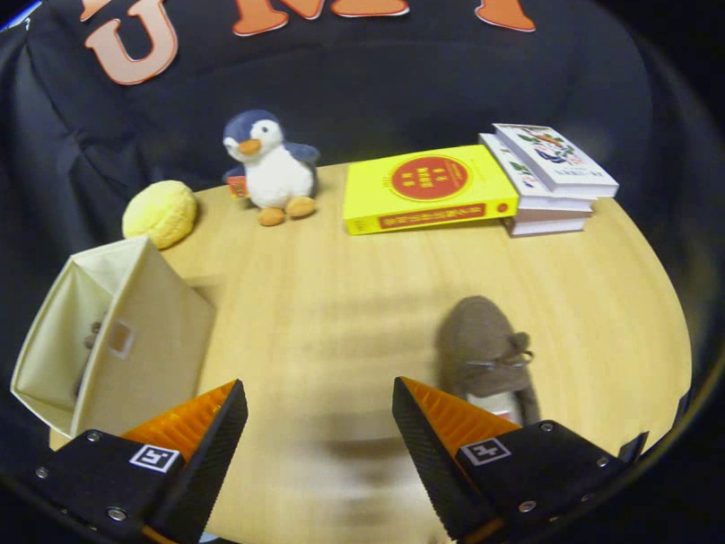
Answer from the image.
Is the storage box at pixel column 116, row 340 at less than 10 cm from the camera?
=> no
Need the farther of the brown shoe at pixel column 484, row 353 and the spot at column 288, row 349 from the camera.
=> the spot at column 288, row 349
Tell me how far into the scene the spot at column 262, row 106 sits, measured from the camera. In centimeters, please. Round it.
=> 55 cm
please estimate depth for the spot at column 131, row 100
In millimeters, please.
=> 485 mm
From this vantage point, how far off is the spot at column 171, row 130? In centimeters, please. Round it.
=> 60 cm
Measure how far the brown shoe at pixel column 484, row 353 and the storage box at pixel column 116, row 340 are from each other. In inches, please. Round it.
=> 13 in
